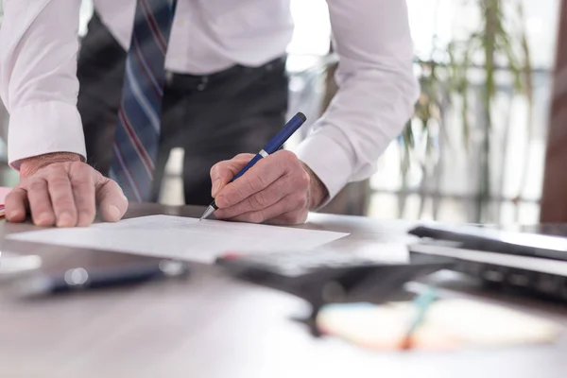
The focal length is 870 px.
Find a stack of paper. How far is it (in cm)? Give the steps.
Location: (183, 238)
Edges: (10, 235), (345, 235)
Span in pixels = 345 - 10 = 335 px
Actual span ~ 32.0 cm
Depth = focal length * actual span / span in pixels = 870 * 32.0 / 335 = 83.1 cm
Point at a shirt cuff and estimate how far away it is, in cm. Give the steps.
Location: (44, 131)
Edges: (8, 139), (81, 124)
Span in pixels = sqrt((81 - 8)**2 + (139 - 124)**2) = 75 px
Actual span ~ 9.6 cm
Depth = focal length * actual span / span in pixels = 870 * 9.6 / 75 = 111.4 cm
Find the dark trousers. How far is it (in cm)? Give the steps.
Location: (183, 111)
Edges: (79, 95), (282, 126)
Span in pixels = sqrt((282 - 79)**2 + (126 - 95)**2) = 205 px
Actual span ~ 31.7 cm
Depth = focal length * actual span / span in pixels = 870 * 31.7 / 205 = 134.5 cm
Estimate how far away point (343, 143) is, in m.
1.22
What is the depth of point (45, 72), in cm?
113.9
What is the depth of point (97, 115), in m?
1.30
